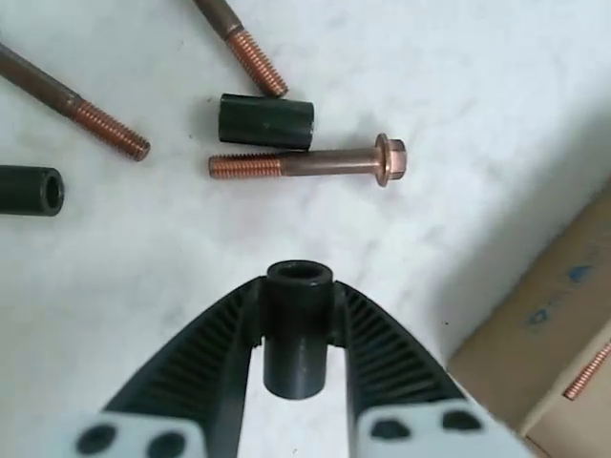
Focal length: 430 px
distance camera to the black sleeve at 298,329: 12 cm.
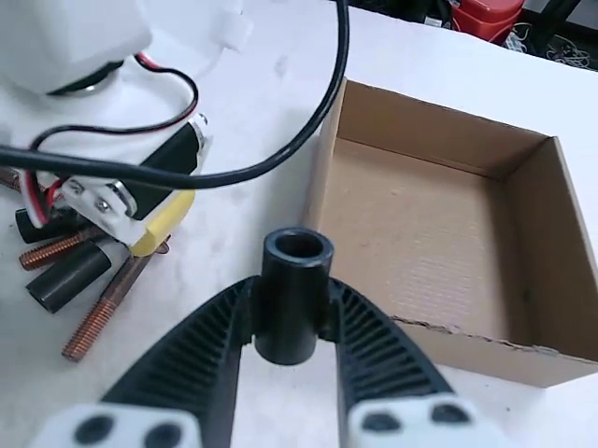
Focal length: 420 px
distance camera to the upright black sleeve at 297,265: 11 cm.
